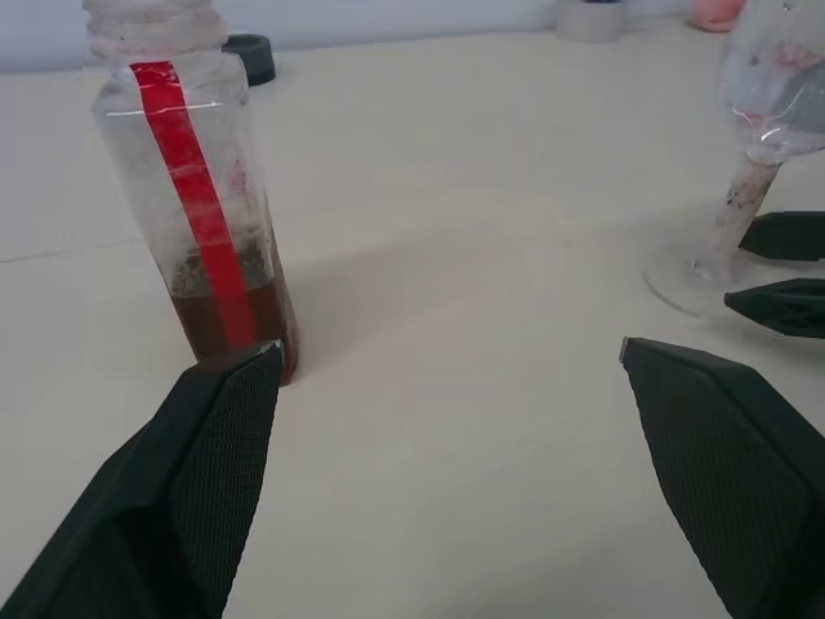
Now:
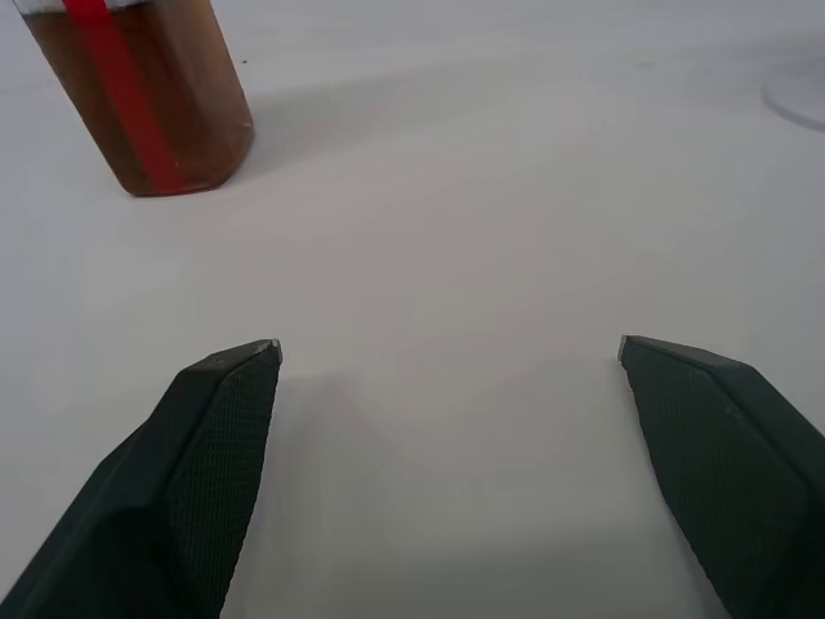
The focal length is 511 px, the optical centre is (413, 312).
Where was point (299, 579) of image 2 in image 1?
out of view
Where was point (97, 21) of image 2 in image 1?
[231, 294]
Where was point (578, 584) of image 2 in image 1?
out of view
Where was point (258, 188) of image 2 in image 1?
[328, 381]
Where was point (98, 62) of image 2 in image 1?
[223, 317]
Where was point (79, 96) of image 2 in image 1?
[198, 336]
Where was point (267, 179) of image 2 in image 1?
[331, 371]
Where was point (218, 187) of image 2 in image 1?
[292, 381]
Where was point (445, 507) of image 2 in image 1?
out of view
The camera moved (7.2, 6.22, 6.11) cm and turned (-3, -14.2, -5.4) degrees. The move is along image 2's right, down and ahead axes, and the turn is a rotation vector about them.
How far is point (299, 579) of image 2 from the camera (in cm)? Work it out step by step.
Match in image 1: out of view, so can't triangulate
Estimated depth ≈ 8.1 cm
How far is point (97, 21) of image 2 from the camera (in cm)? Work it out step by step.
Match in image 1: (231, 294)
Lens distortion: small
Without the rotation = (231, 294) rotated by (3, 14.2, 5.4) degrees = (368, 258)
Shift in x = 368 − 97 = 271 px
Pixels from centre = 368 − 413 = -45 px
Depth = (focal length × move right − pixels from centre × move ahead) ÷ shift = (511 × 7.2 − (-45) × 6.11) ÷ 271 = (3679.2 − (-274.95)) ÷ 271 = 3954.15 ÷ 271 = 14.6 cm
